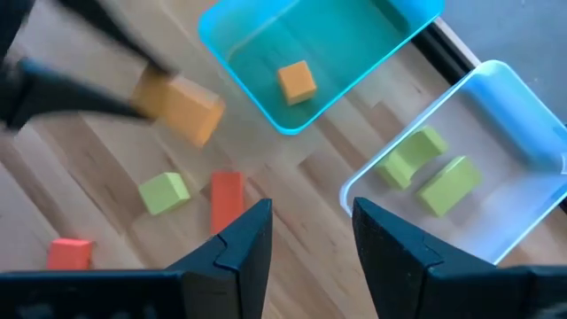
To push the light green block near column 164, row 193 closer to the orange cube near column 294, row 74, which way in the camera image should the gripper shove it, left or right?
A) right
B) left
A
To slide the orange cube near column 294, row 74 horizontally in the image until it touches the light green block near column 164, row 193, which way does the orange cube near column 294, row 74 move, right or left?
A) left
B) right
A
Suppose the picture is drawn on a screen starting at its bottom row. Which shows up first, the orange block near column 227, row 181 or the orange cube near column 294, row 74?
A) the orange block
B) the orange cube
A
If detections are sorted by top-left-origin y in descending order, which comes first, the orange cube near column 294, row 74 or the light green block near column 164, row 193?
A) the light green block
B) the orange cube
A
